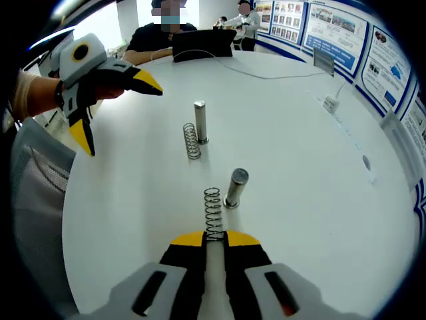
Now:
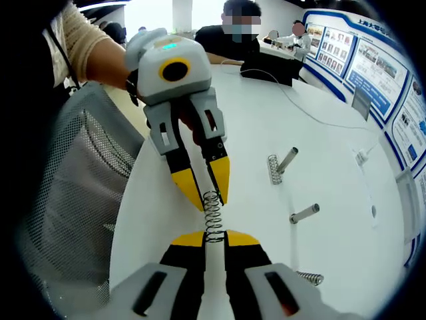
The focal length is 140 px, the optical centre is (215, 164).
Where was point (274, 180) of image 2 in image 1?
[196, 154]
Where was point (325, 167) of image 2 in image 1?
[278, 121]
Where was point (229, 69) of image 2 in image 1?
[160, 60]
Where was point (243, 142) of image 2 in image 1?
[160, 122]
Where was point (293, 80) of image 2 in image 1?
[234, 51]
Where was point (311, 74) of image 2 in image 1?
[266, 49]
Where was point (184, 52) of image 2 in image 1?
moved
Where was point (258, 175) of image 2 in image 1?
[174, 153]
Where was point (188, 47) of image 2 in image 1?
moved
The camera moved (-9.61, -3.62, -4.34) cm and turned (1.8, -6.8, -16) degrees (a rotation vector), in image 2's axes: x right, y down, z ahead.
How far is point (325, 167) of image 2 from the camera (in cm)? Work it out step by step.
Match in image 1: (278, 121)
Lens distortion: too large to triangulate
Depth ≈ 24.1 cm
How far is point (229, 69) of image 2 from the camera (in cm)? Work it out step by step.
Match in image 1: (160, 60)
Lens distortion: too large to triangulate
Depth ≈ 50.4 cm
